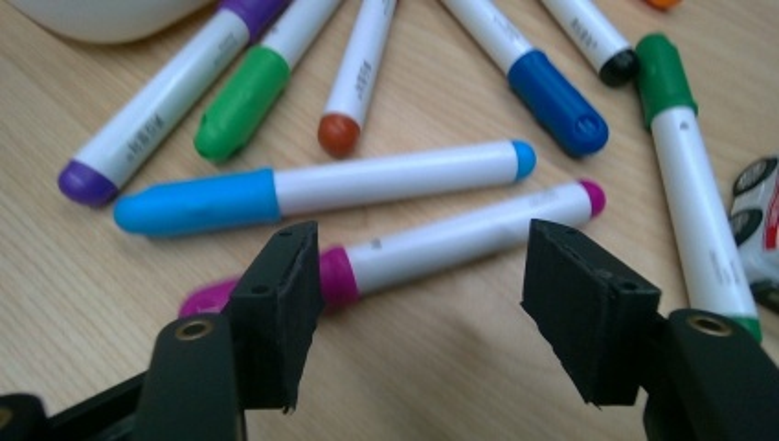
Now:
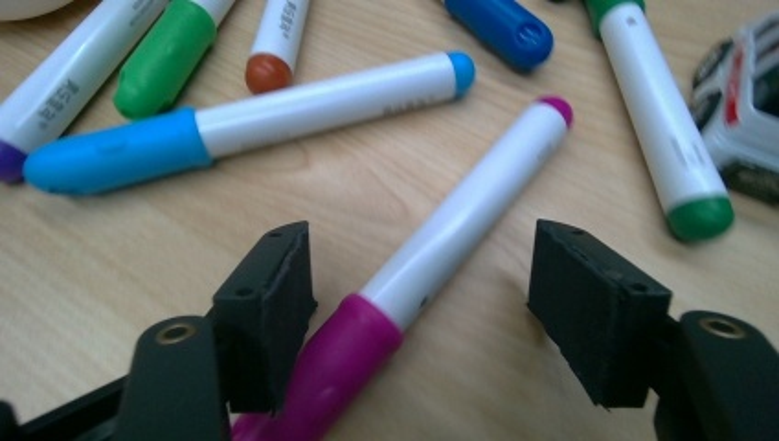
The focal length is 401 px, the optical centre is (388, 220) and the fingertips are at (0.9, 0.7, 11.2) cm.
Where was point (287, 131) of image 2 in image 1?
[357, 199]
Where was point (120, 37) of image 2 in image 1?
[204, 74]
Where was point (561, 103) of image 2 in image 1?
[594, 187]
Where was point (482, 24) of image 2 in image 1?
[542, 107]
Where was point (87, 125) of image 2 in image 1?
[165, 156]
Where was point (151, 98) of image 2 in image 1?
[228, 142]
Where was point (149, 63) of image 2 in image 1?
[230, 109]
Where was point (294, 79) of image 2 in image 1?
[361, 136]
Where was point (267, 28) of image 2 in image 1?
[342, 87]
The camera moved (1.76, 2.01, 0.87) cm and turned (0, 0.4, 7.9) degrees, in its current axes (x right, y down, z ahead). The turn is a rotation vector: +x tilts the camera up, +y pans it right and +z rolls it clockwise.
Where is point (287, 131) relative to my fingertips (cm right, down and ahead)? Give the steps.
Same point in image 1: (357, 199)
Lens distortion: small
Corrected for the turn = (357, 199) rotated by (0, -0.4, -7.9) degrees = (352, 204)
Parallax in y = 204 - 131 = 73 px
Pixels from centre = 204 - 220 = -16 px
Depth = (focal length · move down - pixels from centre · move ahead) / parallax = (401 · 2.01 - (-16) · 0.87) / 73 = (806.01 - (-13.92)) / 73 = 819.93 / 73 = 11.2 cm
Right of the camera = (x - centre x) · depth / focal length = (287 - 388) · 11.2 / 401 = -2.8 cm
Down from the camera = (y - centre y) · depth / focal length = (131 - 220) · 11.2 / 401 = -2.5 cm
From the fingertips = (right, down, depth) - fingertips = (-2.8, -2.5, 11.2) - (0.9, 0.7, 11.2) = (-3.7, -3.2, 0.0) cm
Between the fingers? no
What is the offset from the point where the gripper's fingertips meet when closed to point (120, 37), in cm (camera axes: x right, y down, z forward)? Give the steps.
Same point in image 1: (204, 74)
Lens distortion: small
Corrected for the turn = (204, 74) rotated by (0, -0.4, -7.9) degrees = (182, 100)
Parallax in y = 100 - 37 = 63 px
Pixels from centre = 100 - 220 = -120 px
Depth = (focal length · move down - pixels from centre · move ahead) / parallax = (401 · 2.01 - (-120) · 0.87) / 63 = (806.01 - (-104.4)) / 63 = 910.41 / 63 = 14.5 cm
Right of the camera ≈ -9.9 cm
Down from the camera ≈ -6.7 cm
From the fingertips = (right, down, depth) - fingertips = (-9.9, -6.7, 14.5) - (0.9, 0.7, 11.2) = (-10.8, -7.4, 3.3) cm
Between the fingers? no
